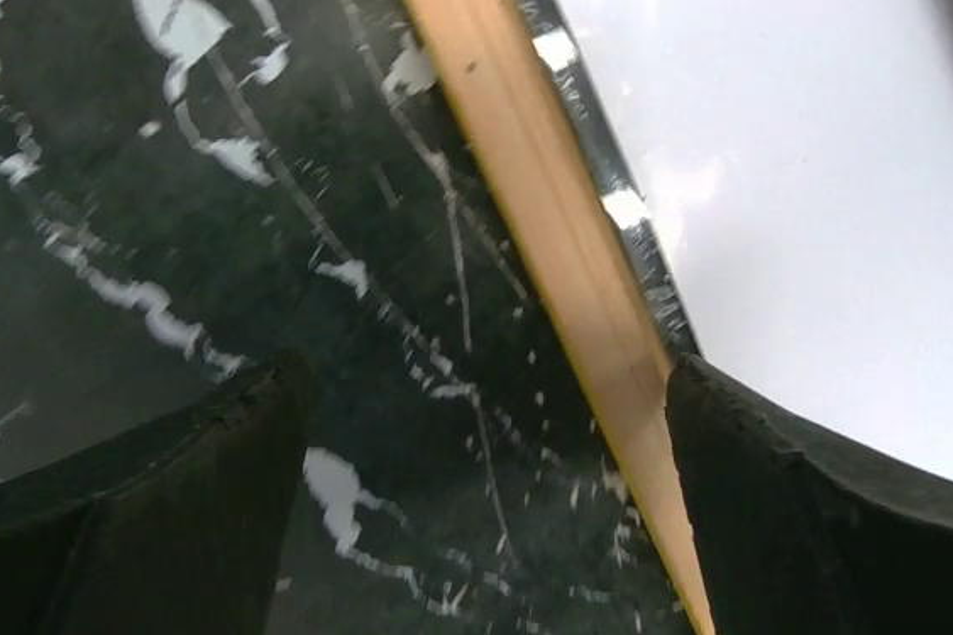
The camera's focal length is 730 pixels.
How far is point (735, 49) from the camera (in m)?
0.158
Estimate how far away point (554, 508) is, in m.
0.180
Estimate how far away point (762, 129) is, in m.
0.162
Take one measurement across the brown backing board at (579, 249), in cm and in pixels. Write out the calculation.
Real size ~ 2.0 cm
Opposite edges: (530, 271), (614, 234)
Size in pixels = sqrt((614 - 530)**2 + (271 - 234)**2) = 92 px
